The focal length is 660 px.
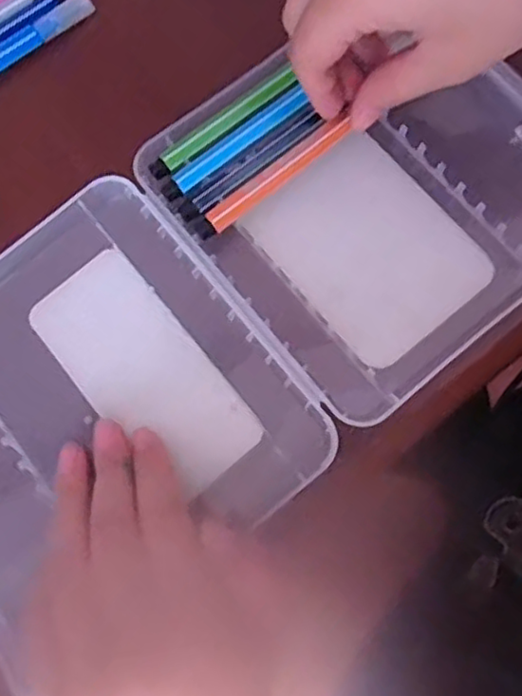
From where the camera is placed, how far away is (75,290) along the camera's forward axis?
0.293 metres

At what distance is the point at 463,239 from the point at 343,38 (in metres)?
0.105

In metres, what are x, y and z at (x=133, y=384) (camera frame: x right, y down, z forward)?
(-0.054, 0.015, 0.281)

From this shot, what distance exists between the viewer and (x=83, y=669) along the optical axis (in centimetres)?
23.1

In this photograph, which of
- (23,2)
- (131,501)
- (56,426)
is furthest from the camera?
(23,2)

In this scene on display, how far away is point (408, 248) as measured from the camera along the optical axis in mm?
290

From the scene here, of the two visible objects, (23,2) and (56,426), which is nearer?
(56,426)

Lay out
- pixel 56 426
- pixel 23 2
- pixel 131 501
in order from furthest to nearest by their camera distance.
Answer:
pixel 23 2 > pixel 56 426 > pixel 131 501

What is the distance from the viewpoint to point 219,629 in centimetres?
24.5

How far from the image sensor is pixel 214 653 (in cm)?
24.6

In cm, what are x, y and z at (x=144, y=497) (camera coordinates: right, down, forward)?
(-4.5, 5.7, 25.7)

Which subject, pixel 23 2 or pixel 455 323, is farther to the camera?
pixel 23 2

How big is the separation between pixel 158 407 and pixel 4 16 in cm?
20.5

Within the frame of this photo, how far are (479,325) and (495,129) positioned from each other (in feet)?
0.303

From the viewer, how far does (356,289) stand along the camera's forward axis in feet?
0.943

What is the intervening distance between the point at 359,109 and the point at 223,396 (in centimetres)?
13.5

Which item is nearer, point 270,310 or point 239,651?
point 239,651

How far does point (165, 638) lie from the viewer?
0.785 ft

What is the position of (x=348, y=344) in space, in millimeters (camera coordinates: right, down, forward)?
(37, -2, 278)

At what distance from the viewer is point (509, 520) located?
0.305 meters

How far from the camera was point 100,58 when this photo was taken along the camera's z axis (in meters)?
0.313

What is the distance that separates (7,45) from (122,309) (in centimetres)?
14.2

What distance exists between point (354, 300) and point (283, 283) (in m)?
0.032
